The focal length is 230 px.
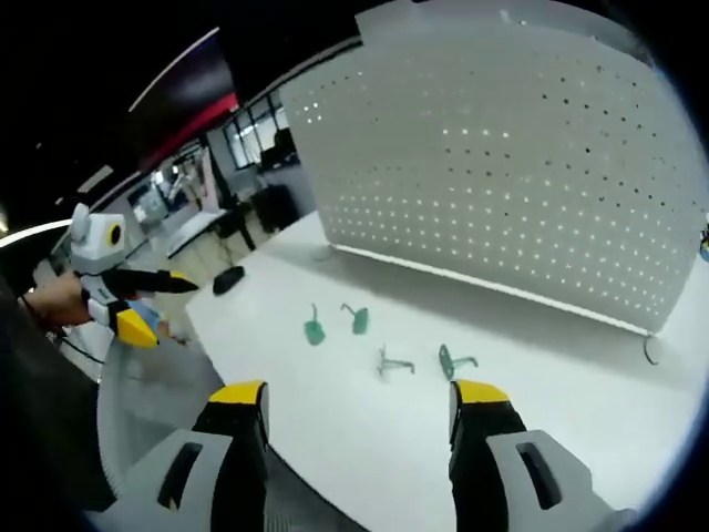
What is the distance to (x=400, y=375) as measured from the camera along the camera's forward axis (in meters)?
0.260

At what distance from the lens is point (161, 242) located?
321.9 centimetres

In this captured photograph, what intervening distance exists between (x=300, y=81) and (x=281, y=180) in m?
2.458

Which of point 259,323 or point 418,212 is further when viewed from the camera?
point 259,323

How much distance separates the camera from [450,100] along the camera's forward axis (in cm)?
20.3

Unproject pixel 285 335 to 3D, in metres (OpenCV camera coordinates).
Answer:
(-0.117, 0.097, 0.352)

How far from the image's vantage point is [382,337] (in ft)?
1.022

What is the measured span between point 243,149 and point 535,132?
232.62 inches

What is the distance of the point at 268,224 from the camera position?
8.652ft

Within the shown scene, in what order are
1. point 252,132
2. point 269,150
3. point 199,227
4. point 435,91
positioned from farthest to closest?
point 252,132, point 269,150, point 199,227, point 435,91

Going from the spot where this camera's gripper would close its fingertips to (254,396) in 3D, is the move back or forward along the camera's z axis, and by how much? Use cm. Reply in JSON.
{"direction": "back", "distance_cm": 3.9}

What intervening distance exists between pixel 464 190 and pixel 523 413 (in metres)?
0.281

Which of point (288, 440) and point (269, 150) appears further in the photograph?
point (269, 150)

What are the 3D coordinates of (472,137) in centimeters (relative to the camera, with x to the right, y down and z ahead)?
(13.4, -16.1, 22.0)

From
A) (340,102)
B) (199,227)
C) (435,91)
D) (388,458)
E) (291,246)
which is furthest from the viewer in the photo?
(199,227)

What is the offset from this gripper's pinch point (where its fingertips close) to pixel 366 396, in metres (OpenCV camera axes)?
(-0.003, 0.086, 0.119)

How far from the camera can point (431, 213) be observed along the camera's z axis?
0.326m

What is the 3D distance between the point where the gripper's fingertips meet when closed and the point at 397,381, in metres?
0.148

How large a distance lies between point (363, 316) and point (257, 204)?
2.661 metres

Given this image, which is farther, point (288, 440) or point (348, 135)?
point (348, 135)

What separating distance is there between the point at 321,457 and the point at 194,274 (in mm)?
3104

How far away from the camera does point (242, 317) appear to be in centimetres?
41.1

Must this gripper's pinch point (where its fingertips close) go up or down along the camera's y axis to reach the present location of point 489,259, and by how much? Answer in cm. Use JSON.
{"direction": "up", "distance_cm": 7.7}

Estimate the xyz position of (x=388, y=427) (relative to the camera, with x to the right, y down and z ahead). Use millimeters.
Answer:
(31, 162, 210)

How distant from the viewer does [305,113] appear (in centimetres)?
33.6

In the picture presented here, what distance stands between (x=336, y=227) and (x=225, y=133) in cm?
572.9

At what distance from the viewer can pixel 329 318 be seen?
363 millimetres
